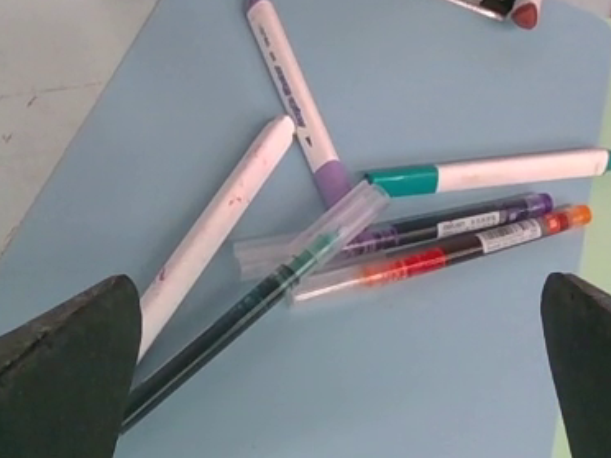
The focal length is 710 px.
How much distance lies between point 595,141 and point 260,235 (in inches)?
6.88

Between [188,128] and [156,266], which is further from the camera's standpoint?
[188,128]

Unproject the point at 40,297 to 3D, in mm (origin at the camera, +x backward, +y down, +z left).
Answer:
(-254, 24, 93)

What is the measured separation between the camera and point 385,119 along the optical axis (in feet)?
1.04

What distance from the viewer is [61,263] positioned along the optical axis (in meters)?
0.26

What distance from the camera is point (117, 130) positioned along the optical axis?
28.8 centimetres

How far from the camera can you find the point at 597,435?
0.382 feet

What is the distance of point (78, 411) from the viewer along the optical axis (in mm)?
121

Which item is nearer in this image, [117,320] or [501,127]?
[117,320]

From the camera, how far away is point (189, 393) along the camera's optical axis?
0.821 ft

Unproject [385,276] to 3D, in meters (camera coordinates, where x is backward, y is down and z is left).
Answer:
(-0.276, 0.018, -0.031)

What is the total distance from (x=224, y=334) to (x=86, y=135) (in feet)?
0.33

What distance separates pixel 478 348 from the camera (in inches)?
11.01

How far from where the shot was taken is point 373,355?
270 millimetres

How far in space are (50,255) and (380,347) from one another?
127mm

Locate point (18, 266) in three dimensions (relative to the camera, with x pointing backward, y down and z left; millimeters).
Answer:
(-257, 13, 102)

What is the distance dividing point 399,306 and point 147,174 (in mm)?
113

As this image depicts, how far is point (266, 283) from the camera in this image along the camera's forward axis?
0.849 ft

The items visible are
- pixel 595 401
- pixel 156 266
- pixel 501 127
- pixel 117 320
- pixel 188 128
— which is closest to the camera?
pixel 595 401

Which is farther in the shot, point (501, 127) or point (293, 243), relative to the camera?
point (501, 127)

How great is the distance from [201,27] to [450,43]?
12.1cm

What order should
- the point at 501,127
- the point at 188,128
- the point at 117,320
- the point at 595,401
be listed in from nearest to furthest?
the point at 595,401
the point at 117,320
the point at 188,128
the point at 501,127

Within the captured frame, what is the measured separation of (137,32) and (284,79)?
6.8 centimetres
